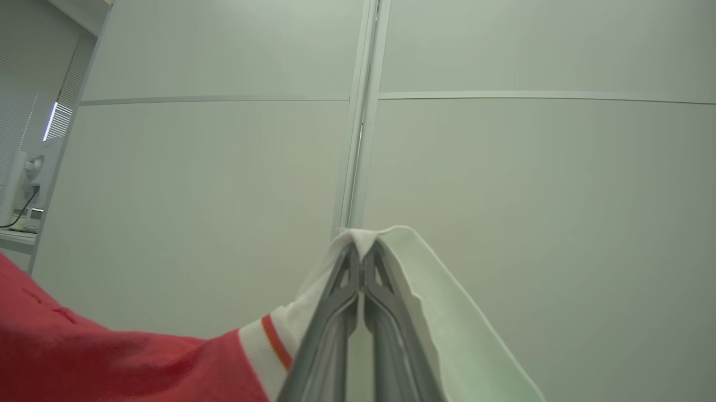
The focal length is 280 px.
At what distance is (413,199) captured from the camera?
0.645 m

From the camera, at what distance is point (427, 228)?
2.032 feet

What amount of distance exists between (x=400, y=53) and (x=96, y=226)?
40.45 inches

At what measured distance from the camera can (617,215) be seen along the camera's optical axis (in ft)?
1.799

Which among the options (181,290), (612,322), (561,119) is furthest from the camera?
(181,290)

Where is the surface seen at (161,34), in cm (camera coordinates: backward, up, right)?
(-99.3, 58.9, -69.4)

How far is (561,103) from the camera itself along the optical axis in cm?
63.5

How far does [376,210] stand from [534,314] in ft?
1.278

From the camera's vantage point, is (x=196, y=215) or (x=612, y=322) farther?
(x=196, y=215)

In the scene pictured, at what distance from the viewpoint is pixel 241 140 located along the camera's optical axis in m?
0.801

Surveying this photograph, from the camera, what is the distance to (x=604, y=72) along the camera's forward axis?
0.629m

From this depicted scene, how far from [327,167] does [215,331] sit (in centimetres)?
49.8

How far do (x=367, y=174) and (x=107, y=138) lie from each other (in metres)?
0.901

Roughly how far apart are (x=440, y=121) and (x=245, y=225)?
558 mm

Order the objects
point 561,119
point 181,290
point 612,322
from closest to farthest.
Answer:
point 612,322 → point 561,119 → point 181,290

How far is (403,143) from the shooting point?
2.253 ft

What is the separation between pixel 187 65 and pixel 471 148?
919 millimetres

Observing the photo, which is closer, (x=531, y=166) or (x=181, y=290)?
(x=531, y=166)

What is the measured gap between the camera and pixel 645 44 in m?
0.625

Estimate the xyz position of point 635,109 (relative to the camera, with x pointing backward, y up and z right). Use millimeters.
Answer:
(-597, 198, 599)

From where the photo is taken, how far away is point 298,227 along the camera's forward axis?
2.281ft

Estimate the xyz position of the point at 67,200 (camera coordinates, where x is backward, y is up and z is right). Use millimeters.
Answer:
(-877, 3, -963)

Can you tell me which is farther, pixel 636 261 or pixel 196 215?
pixel 196 215
